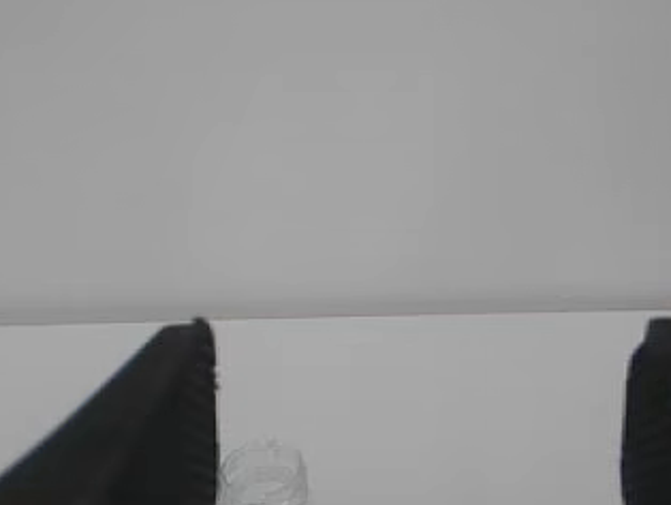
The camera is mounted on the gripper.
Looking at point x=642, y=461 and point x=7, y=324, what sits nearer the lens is point x=642, y=461.
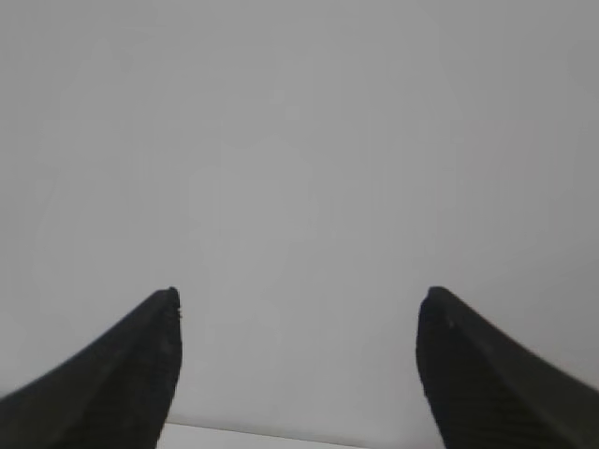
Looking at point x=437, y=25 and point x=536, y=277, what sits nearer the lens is point x=437, y=25.
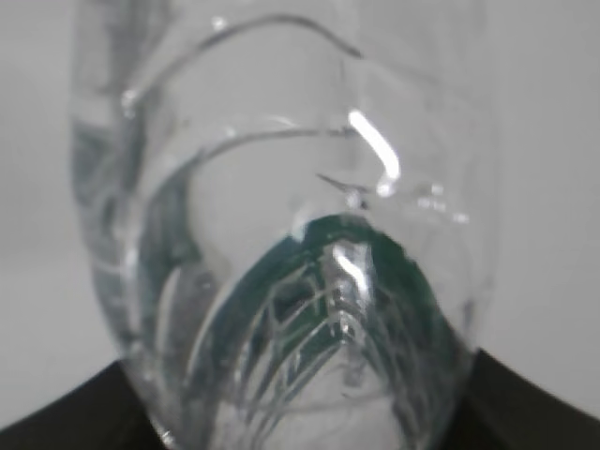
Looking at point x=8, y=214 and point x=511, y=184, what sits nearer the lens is point x=8, y=214.
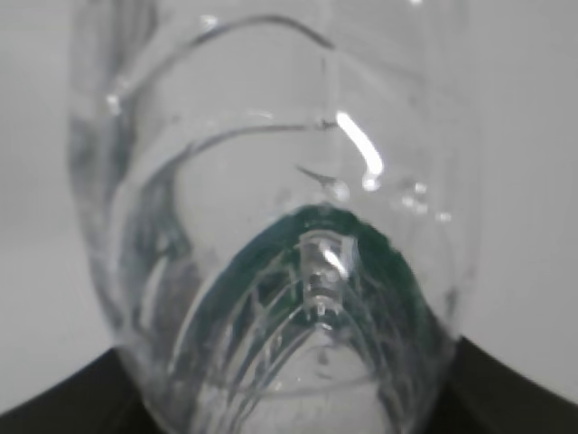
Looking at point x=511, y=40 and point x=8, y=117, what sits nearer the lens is point x=8, y=117.
